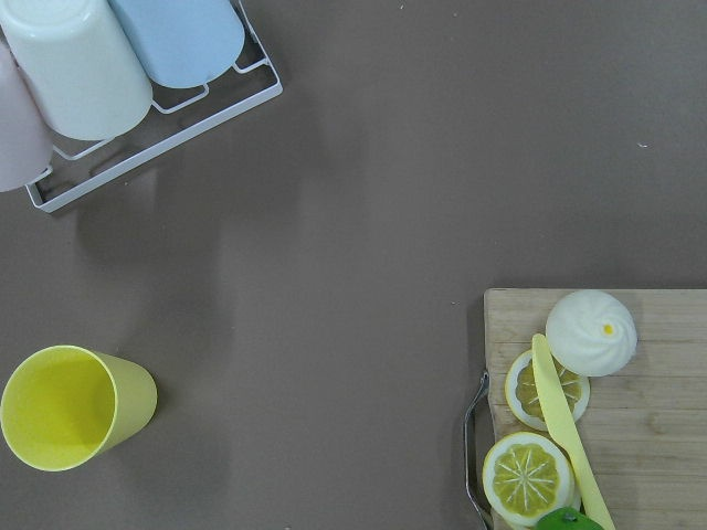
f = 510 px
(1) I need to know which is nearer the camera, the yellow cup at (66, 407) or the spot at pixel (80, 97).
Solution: the spot at pixel (80, 97)
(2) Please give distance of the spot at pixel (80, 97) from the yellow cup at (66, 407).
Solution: 0.217 m
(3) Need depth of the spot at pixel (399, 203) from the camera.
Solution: 0.416 m
